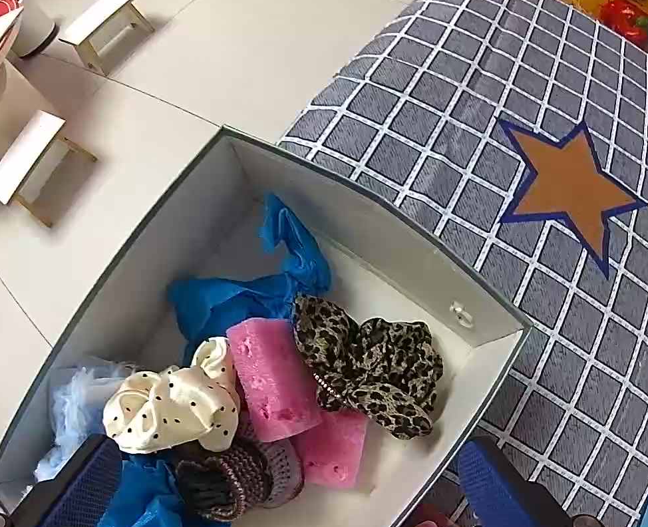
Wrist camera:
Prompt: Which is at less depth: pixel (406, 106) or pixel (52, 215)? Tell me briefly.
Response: Pixel (406, 106) is closer.

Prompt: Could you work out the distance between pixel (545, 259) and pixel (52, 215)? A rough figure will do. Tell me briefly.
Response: Roughly 1215 mm.

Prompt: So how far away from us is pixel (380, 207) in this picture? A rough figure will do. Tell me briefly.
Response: The depth is 213 mm.

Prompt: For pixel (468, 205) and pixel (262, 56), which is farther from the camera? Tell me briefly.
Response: That would be pixel (262, 56).

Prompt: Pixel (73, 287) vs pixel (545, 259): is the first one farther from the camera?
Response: yes

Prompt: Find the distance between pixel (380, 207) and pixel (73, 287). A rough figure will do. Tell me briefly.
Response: Around 993 mm.

